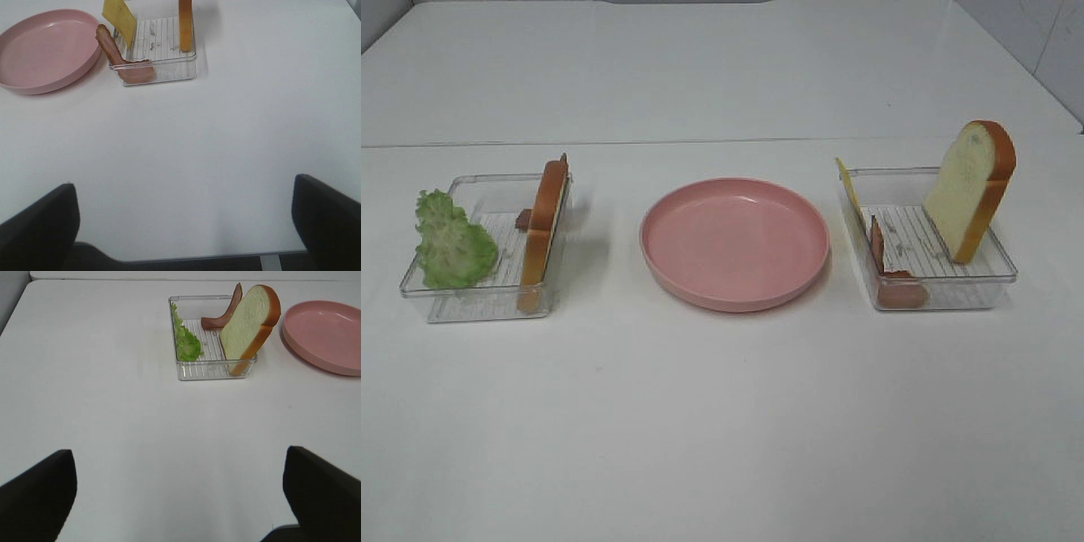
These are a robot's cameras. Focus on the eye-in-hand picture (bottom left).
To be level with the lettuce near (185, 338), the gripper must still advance 43.5 cm.
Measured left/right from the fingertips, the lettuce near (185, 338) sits 1.9 cm to the right.
